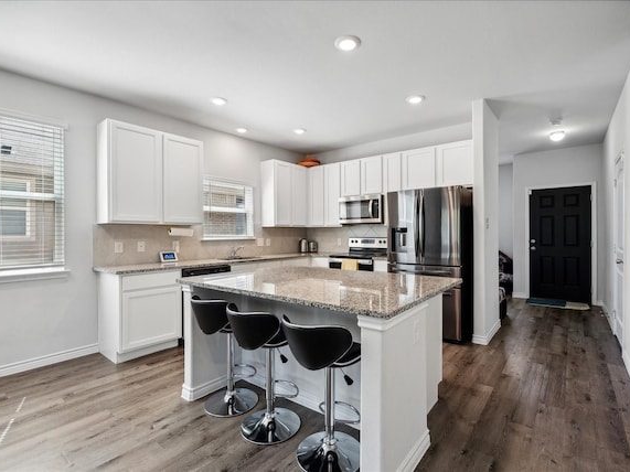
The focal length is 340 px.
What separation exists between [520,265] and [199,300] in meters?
5.94

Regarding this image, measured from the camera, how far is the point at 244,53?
269 cm

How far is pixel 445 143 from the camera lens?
4.39m

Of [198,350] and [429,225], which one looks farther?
[429,225]

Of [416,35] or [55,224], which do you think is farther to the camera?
[55,224]

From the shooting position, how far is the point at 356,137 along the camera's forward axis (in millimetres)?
5050

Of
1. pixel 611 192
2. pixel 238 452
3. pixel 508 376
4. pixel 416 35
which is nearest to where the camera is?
pixel 238 452

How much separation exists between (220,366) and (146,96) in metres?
2.82

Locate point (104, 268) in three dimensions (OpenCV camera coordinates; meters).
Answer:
(-2.10, 0.32, 3.42)

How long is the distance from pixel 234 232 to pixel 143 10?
3.18 meters

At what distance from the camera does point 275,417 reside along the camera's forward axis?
2200 millimetres

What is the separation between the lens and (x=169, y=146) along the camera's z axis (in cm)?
386

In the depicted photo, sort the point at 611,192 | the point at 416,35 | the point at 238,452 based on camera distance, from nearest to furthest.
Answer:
the point at 238,452 → the point at 416,35 → the point at 611,192

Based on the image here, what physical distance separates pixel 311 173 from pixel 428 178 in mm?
2062

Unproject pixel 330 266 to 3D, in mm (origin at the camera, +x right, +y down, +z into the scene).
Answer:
(237, 453, 5023)

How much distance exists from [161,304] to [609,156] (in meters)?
5.92

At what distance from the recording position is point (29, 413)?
2.39 m

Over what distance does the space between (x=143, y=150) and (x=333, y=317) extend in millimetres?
2834

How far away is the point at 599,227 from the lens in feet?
17.6

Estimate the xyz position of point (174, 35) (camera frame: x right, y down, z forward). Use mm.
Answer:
(-1009, -1447, 2458)

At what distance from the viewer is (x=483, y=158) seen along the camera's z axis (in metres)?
3.66

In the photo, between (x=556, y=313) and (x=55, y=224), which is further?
(x=556, y=313)

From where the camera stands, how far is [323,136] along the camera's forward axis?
5002 mm
